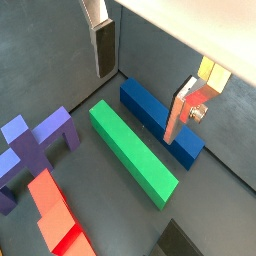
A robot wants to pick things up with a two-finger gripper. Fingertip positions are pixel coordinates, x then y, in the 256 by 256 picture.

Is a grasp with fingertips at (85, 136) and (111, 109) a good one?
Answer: No

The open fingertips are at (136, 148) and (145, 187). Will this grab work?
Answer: No

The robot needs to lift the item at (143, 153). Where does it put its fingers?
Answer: [[112, 166], [143, 140]]

